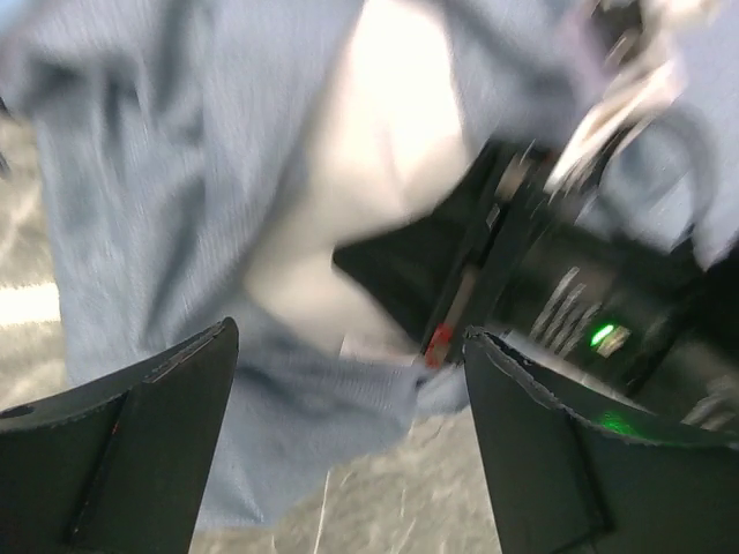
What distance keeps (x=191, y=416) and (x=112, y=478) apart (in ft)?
0.110

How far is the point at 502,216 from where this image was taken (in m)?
0.171

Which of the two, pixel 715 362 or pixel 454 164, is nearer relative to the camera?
pixel 715 362

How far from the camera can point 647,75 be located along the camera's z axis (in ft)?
0.500

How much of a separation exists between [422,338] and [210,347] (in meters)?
0.105

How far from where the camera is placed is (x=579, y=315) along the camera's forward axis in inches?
6.43

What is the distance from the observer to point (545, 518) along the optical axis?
3.19 inches

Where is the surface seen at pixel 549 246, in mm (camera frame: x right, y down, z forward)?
(67, -12, 166)

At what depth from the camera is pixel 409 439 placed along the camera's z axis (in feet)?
1.337

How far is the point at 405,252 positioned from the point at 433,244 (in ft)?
0.053

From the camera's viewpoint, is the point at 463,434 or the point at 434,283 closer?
the point at 434,283

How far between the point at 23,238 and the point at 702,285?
1.209 ft

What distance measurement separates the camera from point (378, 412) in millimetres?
249

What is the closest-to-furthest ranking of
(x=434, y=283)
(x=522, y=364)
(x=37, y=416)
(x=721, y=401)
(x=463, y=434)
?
(x=37, y=416), (x=522, y=364), (x=721, y=401), (x=434, y=283), (x=463, y=434)

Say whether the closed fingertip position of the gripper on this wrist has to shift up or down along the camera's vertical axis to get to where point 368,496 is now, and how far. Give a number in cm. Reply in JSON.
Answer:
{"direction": "down", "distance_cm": 16.8}

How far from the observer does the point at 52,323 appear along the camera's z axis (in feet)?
0.973

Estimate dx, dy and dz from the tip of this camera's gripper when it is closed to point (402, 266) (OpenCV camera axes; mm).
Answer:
(23, -24, 68)

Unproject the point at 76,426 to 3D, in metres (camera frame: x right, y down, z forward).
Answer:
(-0.045, 0.023, 0.070)

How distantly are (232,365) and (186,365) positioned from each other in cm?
3.5

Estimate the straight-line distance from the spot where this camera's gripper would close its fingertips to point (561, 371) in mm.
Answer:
87

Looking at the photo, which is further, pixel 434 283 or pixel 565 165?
pixel 434 283

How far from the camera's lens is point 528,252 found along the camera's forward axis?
0.167 metres

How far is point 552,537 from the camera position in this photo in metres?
0.080

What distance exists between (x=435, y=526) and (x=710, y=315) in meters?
0.347

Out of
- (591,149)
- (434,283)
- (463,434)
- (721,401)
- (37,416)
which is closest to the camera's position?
(37,416)

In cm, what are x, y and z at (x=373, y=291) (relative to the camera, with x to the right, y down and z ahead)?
(0.3, 0.6, 22.9)

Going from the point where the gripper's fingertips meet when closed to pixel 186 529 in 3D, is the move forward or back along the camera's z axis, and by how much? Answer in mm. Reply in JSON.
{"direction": "back", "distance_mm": 38}
